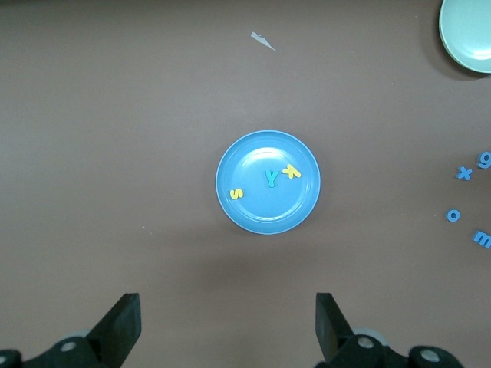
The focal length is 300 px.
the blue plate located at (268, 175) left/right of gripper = Right.
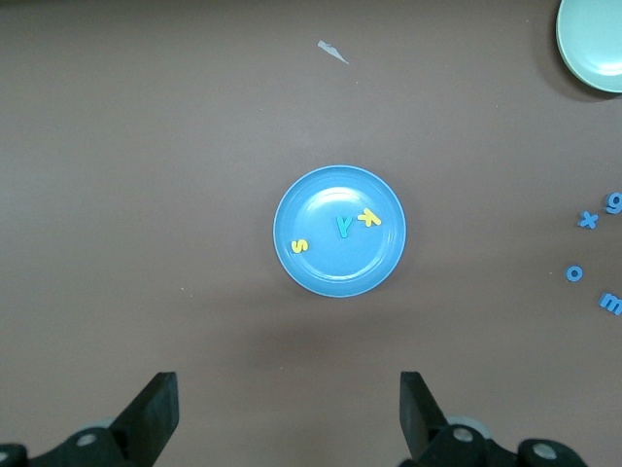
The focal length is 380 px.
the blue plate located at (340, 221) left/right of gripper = Right.
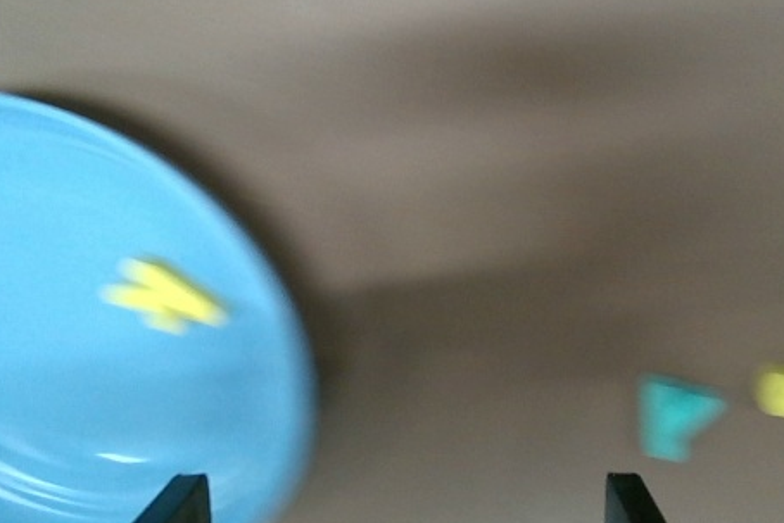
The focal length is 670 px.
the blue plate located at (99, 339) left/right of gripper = Left.
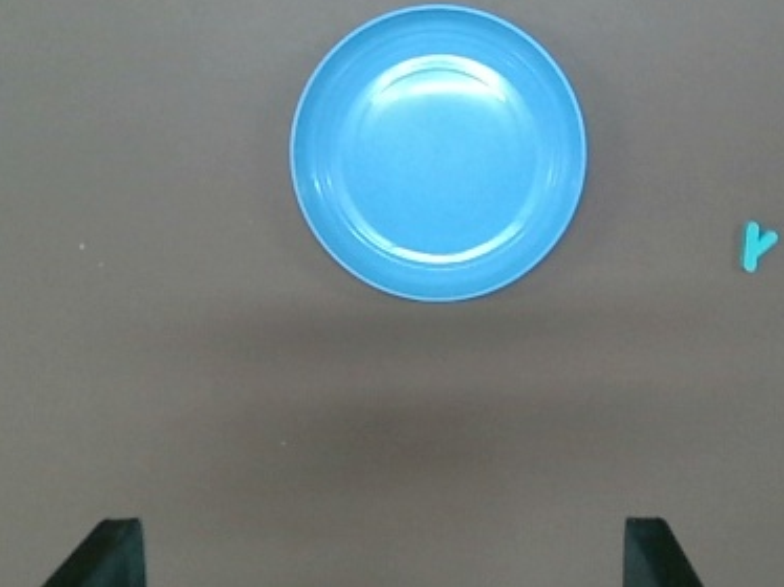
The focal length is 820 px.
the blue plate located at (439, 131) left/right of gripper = Right.
